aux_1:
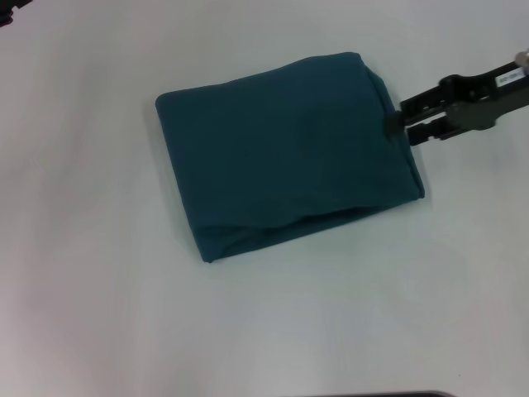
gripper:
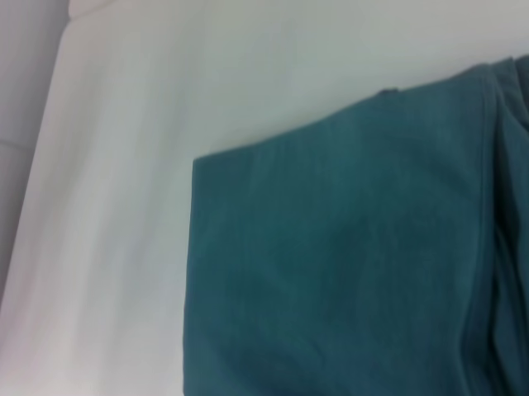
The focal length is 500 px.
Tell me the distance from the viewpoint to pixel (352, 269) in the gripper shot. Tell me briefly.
Depth: 31.8 cm.
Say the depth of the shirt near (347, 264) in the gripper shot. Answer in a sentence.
The depth is 32.2 cm.
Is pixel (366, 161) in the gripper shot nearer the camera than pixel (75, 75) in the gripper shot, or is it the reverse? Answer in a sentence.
I'd say pixel (366, 161) in the gripper shot.
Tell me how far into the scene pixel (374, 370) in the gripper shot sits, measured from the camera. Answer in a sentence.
That's 29.6 cm.
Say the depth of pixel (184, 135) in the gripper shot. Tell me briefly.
About 49.6 cm.
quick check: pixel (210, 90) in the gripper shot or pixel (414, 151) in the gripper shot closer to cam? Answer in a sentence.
Pixel (414, 151) in the gripper shot sits closer.
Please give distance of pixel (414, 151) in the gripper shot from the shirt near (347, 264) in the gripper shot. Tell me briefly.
About 8.2 cm, straight-line.
